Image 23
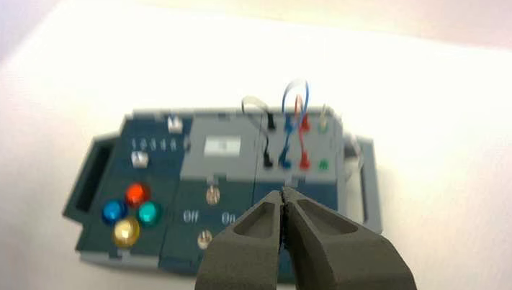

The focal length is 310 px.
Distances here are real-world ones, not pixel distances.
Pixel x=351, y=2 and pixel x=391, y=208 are 37.9 centimetres apart.
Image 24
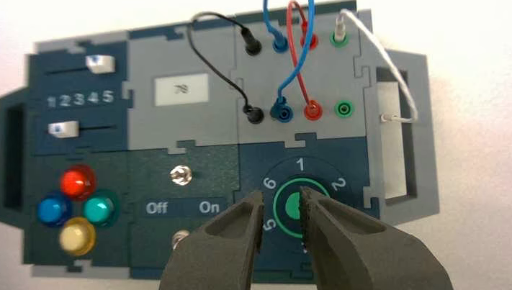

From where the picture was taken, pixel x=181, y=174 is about 25.3 centimetres away.
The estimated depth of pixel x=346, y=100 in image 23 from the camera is 53.0 centimetres.
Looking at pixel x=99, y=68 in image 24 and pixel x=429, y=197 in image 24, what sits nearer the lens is pixel x=429, y=197 in image 24.
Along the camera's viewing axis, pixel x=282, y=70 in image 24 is 24.7 centimetres out.
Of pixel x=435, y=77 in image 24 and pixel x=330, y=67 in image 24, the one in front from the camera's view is pixel x=330, y=67 in image 24.
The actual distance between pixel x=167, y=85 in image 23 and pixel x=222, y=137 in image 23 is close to 25.6 centimetres.
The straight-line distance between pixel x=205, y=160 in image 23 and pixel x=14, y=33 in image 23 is 67.0 centimetres.
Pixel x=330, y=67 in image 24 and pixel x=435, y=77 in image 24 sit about 13.6 centimetres from each other.
